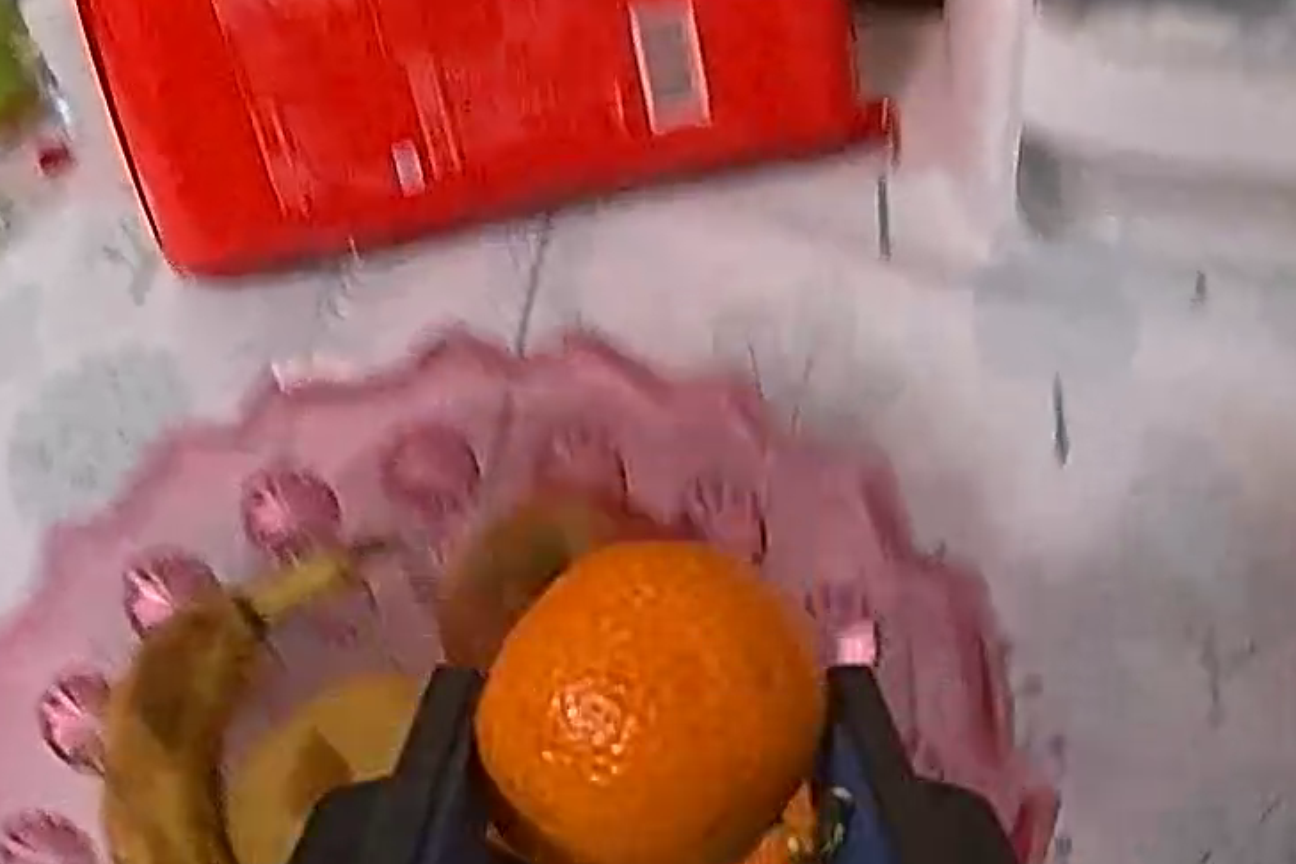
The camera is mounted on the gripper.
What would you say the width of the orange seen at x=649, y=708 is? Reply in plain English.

Probably around 3.2cm.

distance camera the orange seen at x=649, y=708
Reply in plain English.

About 9.8cm from the camera.

